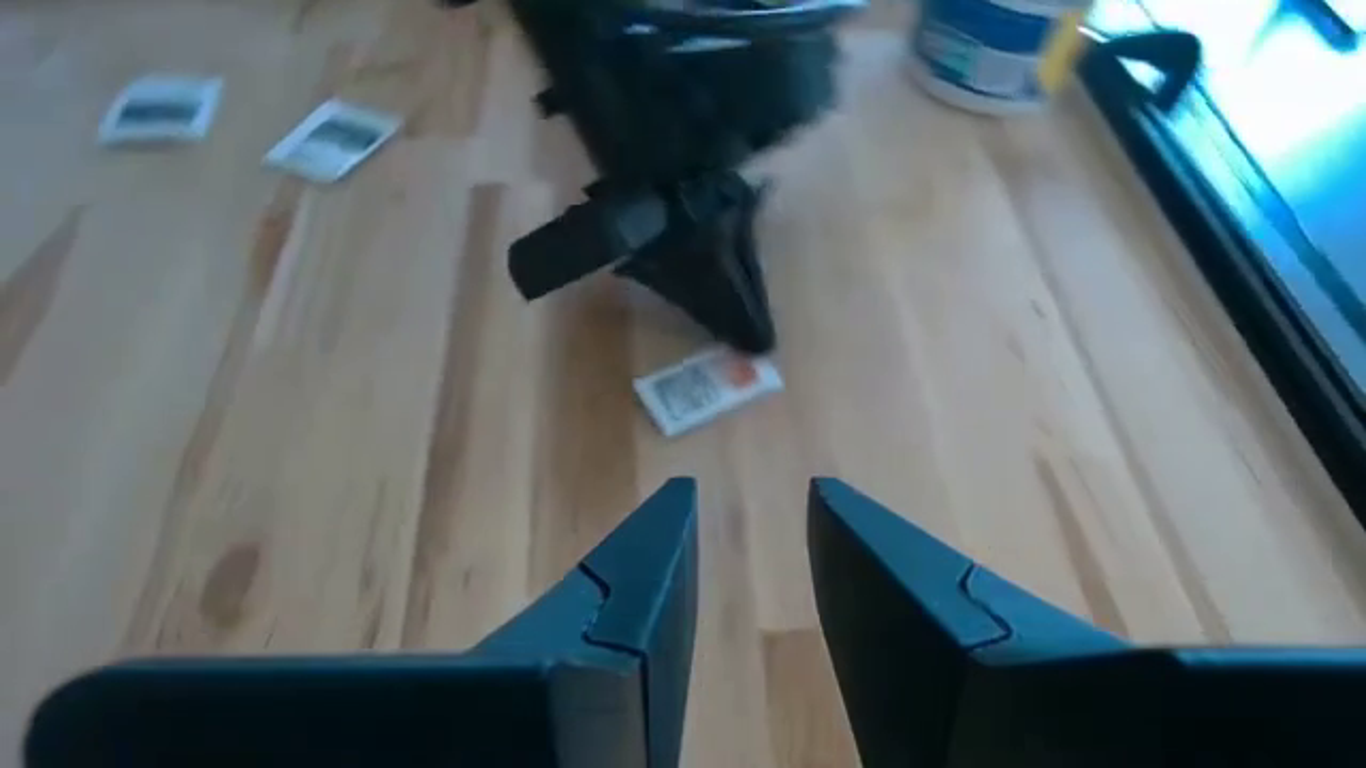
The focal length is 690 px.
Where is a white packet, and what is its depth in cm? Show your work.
Pixel: (709, 393)
Opposite edges: (648, 411), (769, 358)
Apparent size = sqrt((769 - 648)^2 + (411 - 358)^2) = 132 px
Physical size: about 6.4 cm
Distance from the camera = focal length * physical size / apparent size = 690 * 6.4 / 132 = 33.5 cm
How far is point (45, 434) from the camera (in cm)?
28.3
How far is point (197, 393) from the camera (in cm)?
29.8
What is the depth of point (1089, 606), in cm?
27.7
